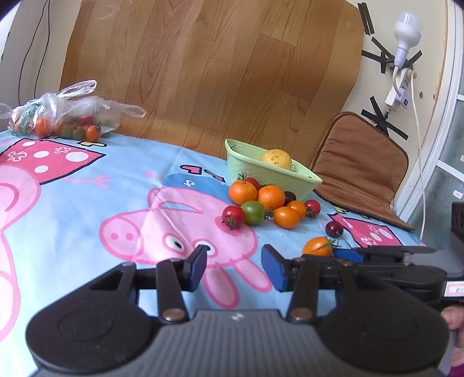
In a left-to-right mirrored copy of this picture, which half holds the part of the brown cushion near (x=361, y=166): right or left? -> left
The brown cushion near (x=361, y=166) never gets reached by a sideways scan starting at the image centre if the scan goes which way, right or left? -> left
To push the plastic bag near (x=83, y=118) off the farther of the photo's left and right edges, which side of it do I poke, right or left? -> left
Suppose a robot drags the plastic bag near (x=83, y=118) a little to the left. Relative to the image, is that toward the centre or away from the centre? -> away from the centre
